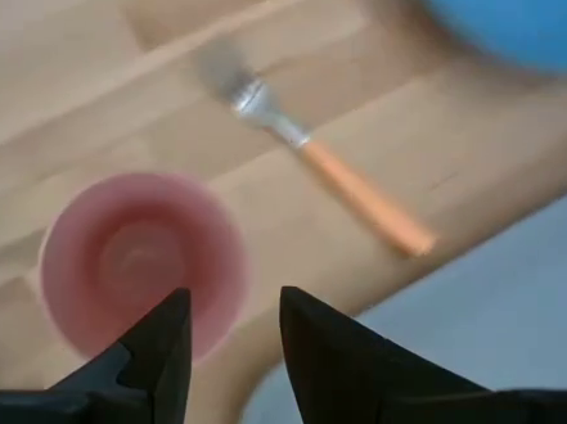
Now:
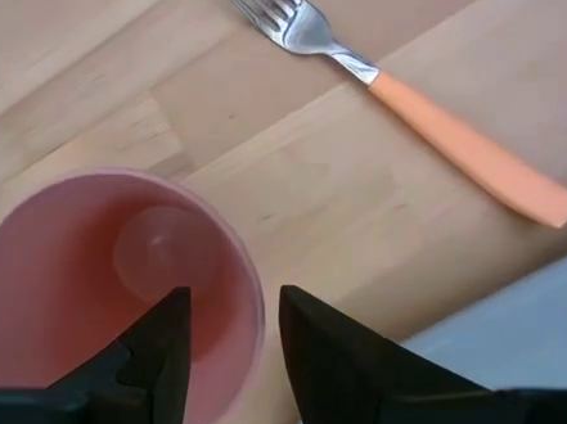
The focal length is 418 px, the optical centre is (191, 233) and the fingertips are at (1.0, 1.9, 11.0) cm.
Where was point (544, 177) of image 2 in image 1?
[410, 221]
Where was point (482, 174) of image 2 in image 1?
[372, 216]
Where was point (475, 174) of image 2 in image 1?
[367, 215]
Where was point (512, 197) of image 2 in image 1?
[392, 234]
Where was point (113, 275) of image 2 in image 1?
[102, 274]
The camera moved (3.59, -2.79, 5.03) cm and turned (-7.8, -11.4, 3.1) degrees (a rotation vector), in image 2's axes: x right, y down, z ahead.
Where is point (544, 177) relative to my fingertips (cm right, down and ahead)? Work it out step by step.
Match in image 1: (410, 221)
Lens distortion: small
Corrected for the turn = (410, 221) rotated by (7.8, 11.4, -3.1) degrees = (532, 141)
Shift in y = 141 − 177 = -36 px
Pixels from centre = 141 − 233 = -92 px
Depth = (focal length × move down − pixels from centre × move ahead) / shift = (418 × (-2.79) − (-92) × 5.03) / (-36) = (-1166.22 − (-462.76)) / (-36) = -703.46 / (-36) = 19.5 cm
Right of the camera ≈ 16.7 cm
Down from the camera ≈ -2.7 cm
Offset = (right, down, depth) − fingertips = (16.7, -2.7, 19.5) − (1.0, 1.9, 11.0) = (15.7, -4.6, 8.5) cm
If I closed now, would that point be between the fingertips? no
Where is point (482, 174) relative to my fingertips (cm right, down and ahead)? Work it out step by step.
Match in image 1: (372, 216)
Lens distortion: small
Corrected for the turn = (372, 216) rotated by (7.8, 11.4, -3.1) degrees = (483, 139)
Shift in y = 139 − 174 = -35 px
Pixels from centre = 139 − 233 = -94 px
Depth = (focal length × move down − pixels from centre × move ahead) / shift = (418 × (-2.79) − (-94) × 5.03) / (-35) = (-1166.22 − (-472.82)) / (-35) = -693.4 / (-35) = 19.8 cm
Right of the camera ≈ 14.0 cm
Down from the camera ≈ -2.9 cm
Offset = (right, down, depth) − fingertips = (14.0, -2.9, 19.8) − (1.0, 1.9, 11.0) = (13.0, -4.8, 8.8) cm
If I closed now, would that point be between the fingertips? no
